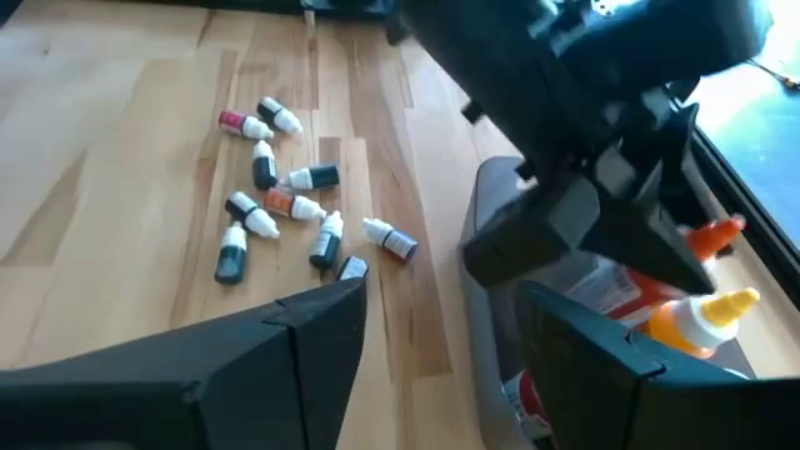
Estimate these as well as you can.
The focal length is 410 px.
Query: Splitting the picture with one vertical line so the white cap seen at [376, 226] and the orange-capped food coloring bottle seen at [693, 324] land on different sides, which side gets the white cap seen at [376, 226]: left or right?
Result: Left.
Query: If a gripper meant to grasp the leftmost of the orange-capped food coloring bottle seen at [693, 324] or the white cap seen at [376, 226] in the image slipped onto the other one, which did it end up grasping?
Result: The orange-capped food coloring bottle.
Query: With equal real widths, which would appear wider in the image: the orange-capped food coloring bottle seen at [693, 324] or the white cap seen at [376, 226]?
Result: The orange-capped food coloring bottle.
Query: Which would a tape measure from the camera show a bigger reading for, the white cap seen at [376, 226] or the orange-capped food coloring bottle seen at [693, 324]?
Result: The white cap.
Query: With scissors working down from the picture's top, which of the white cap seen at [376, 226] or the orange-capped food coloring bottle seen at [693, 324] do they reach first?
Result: The white cap.
